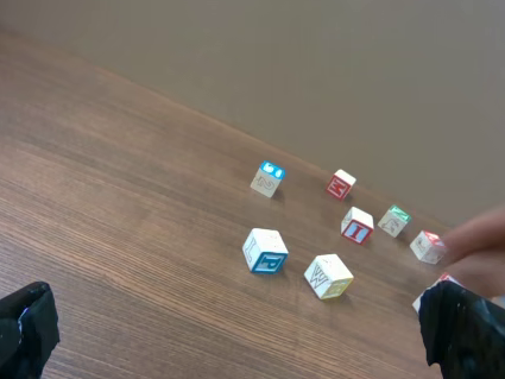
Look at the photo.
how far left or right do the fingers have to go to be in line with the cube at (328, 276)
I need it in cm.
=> 7.8 centimetres right
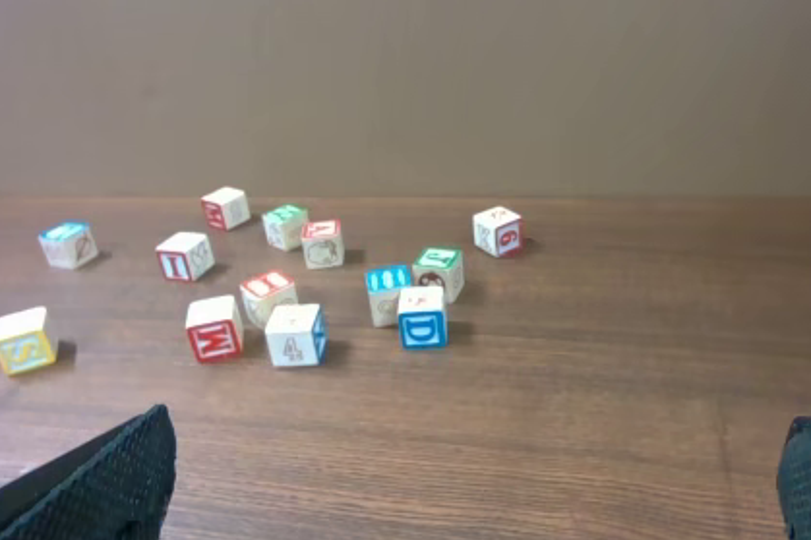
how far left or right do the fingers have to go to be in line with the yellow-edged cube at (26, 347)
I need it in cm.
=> 30.7 centimetres left
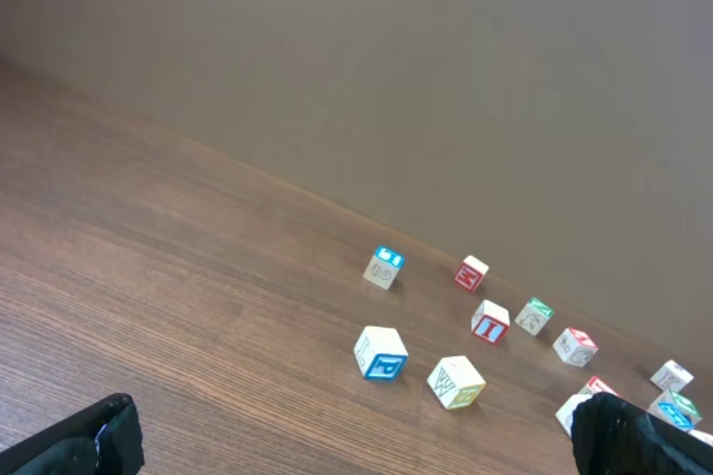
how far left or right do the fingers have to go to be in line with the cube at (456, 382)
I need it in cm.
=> 7.2 centimetres right
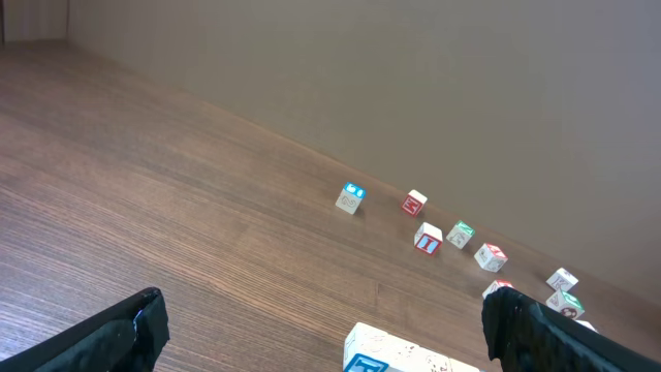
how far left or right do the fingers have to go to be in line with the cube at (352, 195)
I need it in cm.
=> 3.0 centimetres right
